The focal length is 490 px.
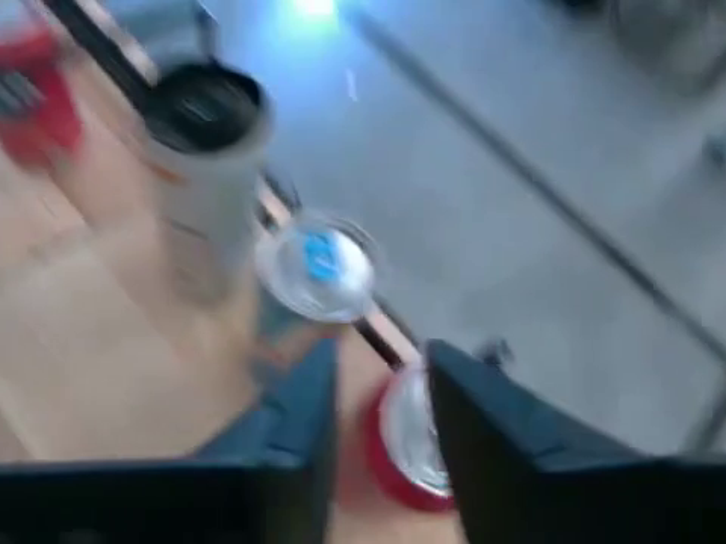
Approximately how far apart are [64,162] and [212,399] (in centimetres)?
24.5

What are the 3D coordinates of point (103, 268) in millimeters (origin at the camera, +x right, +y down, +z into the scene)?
(-174, -3, 322)

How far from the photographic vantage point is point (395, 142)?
1709 mm

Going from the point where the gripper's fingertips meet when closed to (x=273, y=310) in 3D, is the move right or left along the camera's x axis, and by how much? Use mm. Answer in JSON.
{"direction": "left", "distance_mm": 46}

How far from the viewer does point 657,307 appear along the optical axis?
1.652 metres

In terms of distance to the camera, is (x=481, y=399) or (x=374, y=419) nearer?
(x=481, y=399)

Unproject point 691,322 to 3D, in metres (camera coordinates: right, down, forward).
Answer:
(1.094, 0.169, 1.657)

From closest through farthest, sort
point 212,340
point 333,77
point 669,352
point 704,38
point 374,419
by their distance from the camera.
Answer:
point 374,419 < point 212,340 < point 669,352 < point 333,77 < point 704,38

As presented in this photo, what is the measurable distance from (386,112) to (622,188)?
94.8cm

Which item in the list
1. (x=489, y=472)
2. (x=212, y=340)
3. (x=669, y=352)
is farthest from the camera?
(x=669, y=352)

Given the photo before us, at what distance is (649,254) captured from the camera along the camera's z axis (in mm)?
1758

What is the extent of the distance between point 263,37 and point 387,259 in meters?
1.006

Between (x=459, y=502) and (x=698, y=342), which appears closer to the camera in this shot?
(x=459, y=502)

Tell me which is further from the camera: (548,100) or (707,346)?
(548,100)

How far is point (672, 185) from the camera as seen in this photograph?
1983mm

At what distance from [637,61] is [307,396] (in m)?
2.825

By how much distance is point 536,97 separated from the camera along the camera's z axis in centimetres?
203.7

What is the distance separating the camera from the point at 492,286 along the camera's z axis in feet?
4.984

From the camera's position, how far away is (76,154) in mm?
397

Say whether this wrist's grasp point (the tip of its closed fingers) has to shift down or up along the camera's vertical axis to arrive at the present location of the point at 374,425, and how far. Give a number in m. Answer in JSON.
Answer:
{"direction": "down", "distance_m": 0.047}

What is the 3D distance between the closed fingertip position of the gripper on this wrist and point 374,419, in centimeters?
11.2

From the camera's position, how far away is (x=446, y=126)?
181.7cm

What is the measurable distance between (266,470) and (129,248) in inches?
12.94

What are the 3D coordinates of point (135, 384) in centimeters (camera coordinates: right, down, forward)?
(-13.9, 6.9, 29.4)

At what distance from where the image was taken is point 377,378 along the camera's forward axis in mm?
334

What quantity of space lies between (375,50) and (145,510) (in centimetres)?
209.2

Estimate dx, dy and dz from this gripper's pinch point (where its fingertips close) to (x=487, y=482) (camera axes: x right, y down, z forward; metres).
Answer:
(0.011, 0.012, -0.037)
